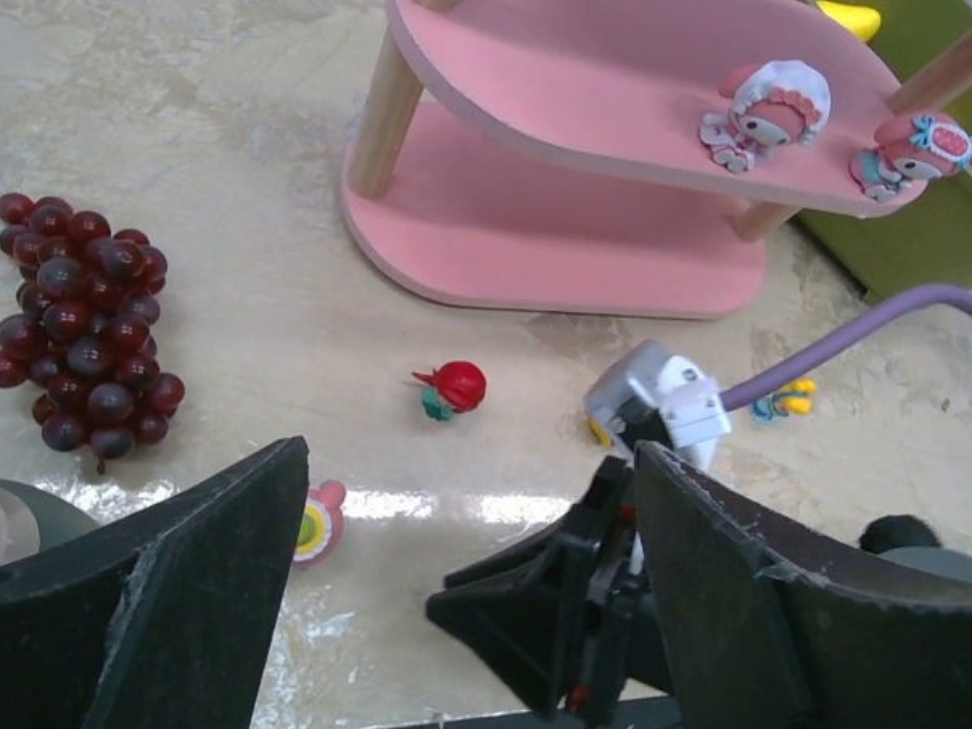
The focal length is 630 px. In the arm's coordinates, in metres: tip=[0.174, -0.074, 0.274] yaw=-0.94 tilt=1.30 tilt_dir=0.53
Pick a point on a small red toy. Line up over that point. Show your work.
Small red toy: pixel (454, 390)
Spot straight below the gripper: (326, 573)
Error right in the image ≈ 0.061 m
Error up in the image ≈ 0.109 m
Image right, in the arm's axes = (cos(yaw), sin(yaw)) = (cos(-0.94), sin(-0.94)) = (0.590, -0.808)
Image up, in the arm's axes = (-sin(yaw), cos(yaw)) = (0.808, 0.590)
Move = error right × image right + error up × image up = 0.061 × (0.590, -0.808) + 0.109 × (0.808, 0.590) = (0.124, 0.015) m
New position = tip + move = (0.174, -0.074) + (0.124, 0.015) = (0.298, -0.059) m
Distance to move = √(0.124² + 0.015²) = 0.125 m
Lined up to begin with (within 0.02 m)? 0.125 ≥ 0.02, so no
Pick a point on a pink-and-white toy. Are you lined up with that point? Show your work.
Pink-and-white toy: pixel (779, 98)
Spot straight below the gripper: (326, 573)
Error right in the image ≈ 0.162 m
Error up in the image ≈ 0.203 m
Image right, in the arm's axes = (cos(yaw), sin(yaw)) = (cos(-0.94), sin(-0.94)) = (0.590, -0.808)
Image up, in the arm's axes = (-sin(yaw), cos(yaw)) = (0.808, 0.590)
Move = error right × image right + error up × image up = 0.162 × (0.590, -0.808) + 0.203 × (0.808, 0.590) = (0.260, -0.011) m
New position = tip + move = (0.174, -0.074) + (0.260, -0.011) = (0.434, -0.085) m
Distance to move = √(0.260² + (-0.011)²) = 0.260 m
Lined up (within 0.02 m)? 0.260 ≥ 0.02, so no
